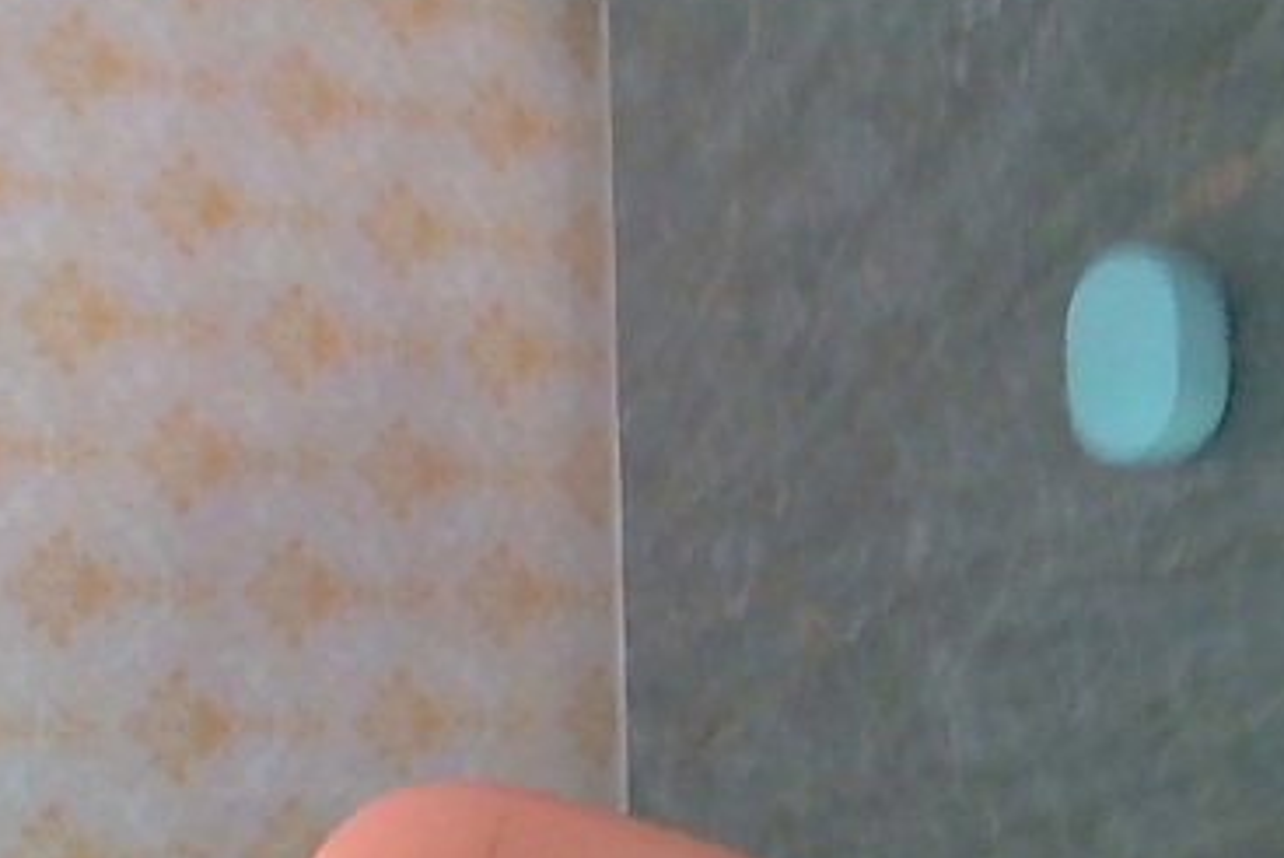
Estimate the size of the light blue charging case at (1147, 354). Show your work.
Actual size ≈ 6.1 cm
Edge pixels: (1147, 246), (1147, 464)
Size in pixels = 464 - 246 = 218 px
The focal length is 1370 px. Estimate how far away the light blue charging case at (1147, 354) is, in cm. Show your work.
Distance from the camera = focal length × actual size / size in pixels = 1370 × 6.1 / 218 = 38.3 cm
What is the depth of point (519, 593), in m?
0.803
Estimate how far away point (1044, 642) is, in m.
0.445
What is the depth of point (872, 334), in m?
0.533
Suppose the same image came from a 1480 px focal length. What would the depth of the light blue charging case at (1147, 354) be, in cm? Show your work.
Distance from the camera = focal length × actual size / size in pixels = 1480 × 6.1 / 218 = 41.4 cm
